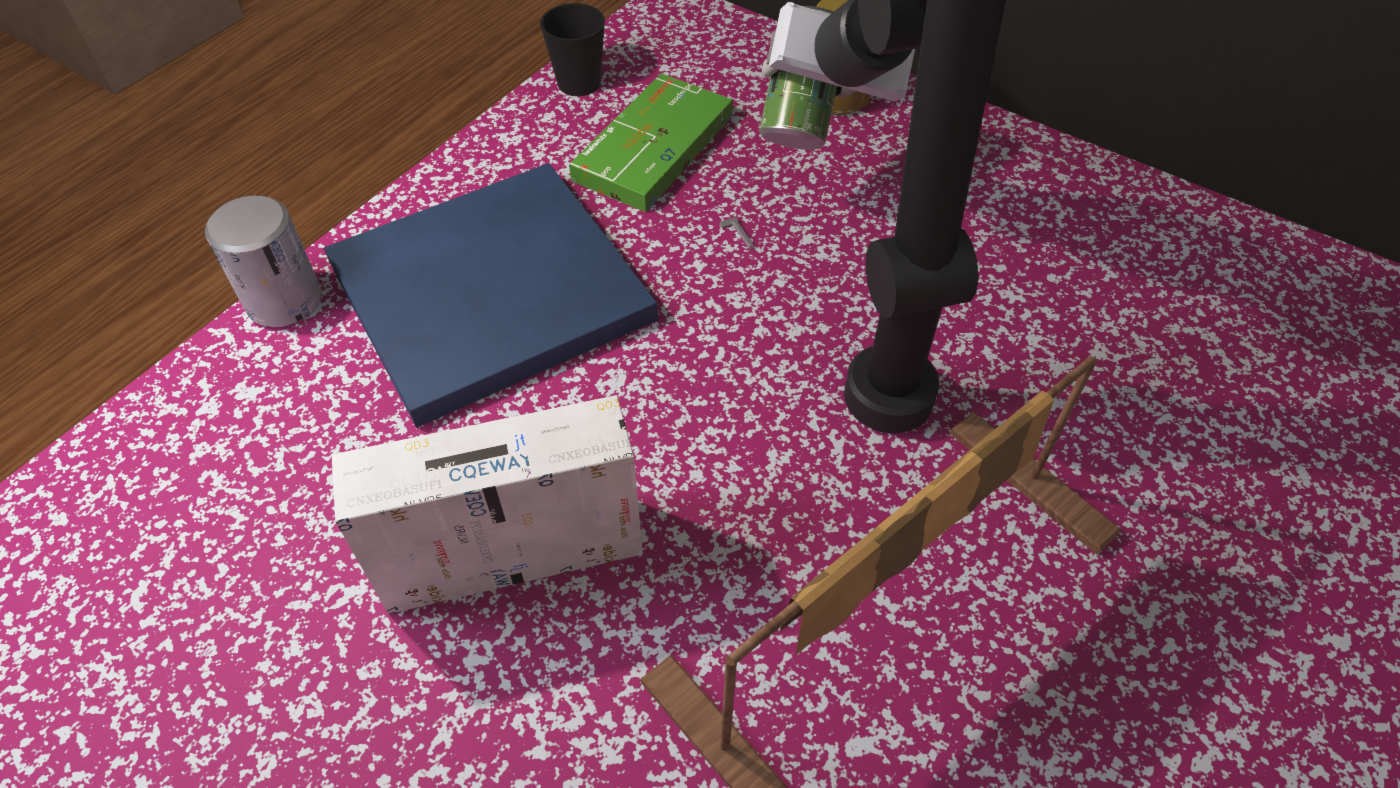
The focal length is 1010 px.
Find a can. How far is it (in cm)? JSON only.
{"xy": [264, 260], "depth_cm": 91.4}
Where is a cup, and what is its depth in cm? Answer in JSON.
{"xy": [578, 54], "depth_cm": 115.0}
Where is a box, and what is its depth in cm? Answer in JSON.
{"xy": [651, 142], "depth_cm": 111.5}
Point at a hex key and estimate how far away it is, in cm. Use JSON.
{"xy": [738, 229], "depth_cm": 106.1}
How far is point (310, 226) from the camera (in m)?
2.21
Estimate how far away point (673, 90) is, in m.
1.17
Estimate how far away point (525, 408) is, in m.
0.93
